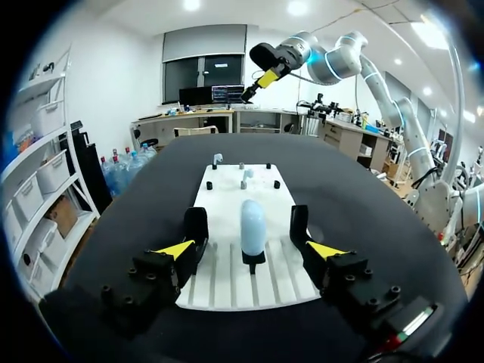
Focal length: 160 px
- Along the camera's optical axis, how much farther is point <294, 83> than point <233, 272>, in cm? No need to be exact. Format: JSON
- {"result_cm": 223}
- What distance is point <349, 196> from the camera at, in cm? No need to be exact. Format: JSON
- {"result_cm": 28}
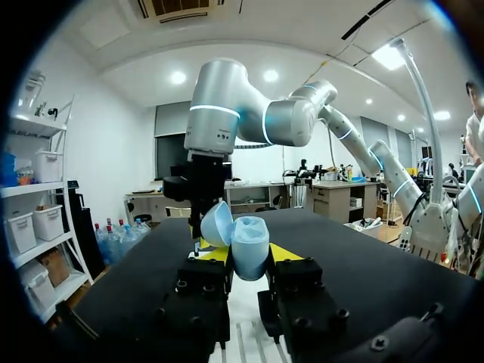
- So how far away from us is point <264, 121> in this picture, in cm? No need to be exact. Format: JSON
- {"result_cm": 29}
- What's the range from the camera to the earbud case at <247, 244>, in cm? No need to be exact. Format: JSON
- {"result_cm": 11}
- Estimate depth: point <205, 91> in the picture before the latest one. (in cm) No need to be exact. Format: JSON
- {"result_cm": 224}
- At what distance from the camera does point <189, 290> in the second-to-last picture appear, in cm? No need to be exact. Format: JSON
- {"result_cm": 12}
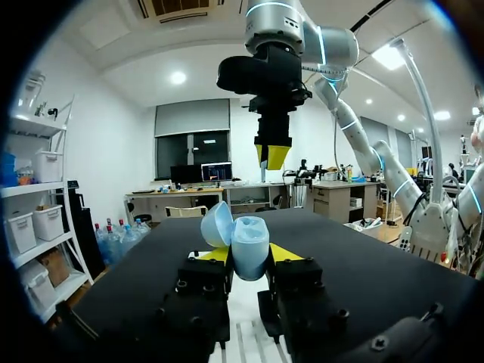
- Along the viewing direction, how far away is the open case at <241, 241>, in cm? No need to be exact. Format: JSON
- {"result_cm": 11}
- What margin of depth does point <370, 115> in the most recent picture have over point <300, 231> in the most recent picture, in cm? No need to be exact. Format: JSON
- {"result_cm": 258}
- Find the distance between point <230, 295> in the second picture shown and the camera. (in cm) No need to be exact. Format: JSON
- {"result_cm": 20}
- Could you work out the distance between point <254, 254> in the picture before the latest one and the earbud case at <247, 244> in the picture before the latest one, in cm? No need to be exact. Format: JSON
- {"result_cm": 1}
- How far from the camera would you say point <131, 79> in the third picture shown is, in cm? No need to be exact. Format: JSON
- {"result_cm": 152}
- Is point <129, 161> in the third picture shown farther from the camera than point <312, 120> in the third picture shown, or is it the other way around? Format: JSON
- {"result": "point <312, 120> in the third picture shown"}
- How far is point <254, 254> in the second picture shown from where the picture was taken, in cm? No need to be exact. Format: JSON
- {"result_cm": 11}
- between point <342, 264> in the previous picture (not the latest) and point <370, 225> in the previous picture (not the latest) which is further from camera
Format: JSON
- {"result": "point <370, 225> in the previous picture (not the latest)"}
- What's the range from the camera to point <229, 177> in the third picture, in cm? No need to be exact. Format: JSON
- {"result_cm": 269}
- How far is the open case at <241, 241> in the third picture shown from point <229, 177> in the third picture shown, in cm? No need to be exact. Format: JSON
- {"result_cm": 260}
